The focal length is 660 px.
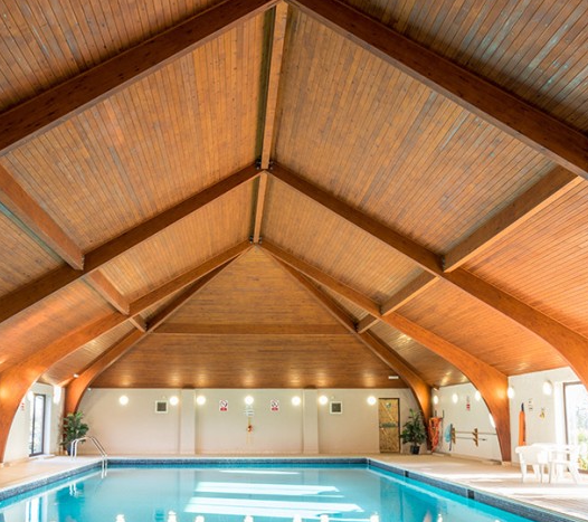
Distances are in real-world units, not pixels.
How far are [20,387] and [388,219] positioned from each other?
8.12 meters

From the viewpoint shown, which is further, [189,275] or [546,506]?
[189,275]

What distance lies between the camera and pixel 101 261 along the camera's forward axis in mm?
9509

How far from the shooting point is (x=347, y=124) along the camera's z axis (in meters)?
7.79

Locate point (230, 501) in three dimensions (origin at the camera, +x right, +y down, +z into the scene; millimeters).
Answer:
(-984, 3740, 9841)

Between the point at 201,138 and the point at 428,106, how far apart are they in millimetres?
2723

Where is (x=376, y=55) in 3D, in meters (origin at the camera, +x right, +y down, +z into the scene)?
(0.69, -1.75, 6.03)

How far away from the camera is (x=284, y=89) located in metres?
7.81

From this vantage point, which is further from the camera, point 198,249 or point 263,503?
point 198,249

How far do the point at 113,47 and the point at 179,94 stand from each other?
4.06ft

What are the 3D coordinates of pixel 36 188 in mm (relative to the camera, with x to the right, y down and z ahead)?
(-2864, -792, 7302)

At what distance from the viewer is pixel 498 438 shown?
550 inches

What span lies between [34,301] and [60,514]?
9.99ft

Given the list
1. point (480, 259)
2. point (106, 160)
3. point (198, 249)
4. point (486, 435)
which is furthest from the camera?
point (486, 435)

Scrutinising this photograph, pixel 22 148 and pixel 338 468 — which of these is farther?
pixel 338 468

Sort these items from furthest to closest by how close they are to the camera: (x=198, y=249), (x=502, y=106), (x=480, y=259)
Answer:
(x=198, y=249)
(x=480, y=259)
(x=502, y=106)

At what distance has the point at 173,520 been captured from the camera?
26.6 feet

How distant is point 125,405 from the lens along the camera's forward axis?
57.9 ft

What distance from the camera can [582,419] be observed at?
39.0ft

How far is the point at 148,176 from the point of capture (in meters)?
8.29

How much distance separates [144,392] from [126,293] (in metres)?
6.01

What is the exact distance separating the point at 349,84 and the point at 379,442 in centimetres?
1345

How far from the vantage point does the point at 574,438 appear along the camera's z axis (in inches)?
472
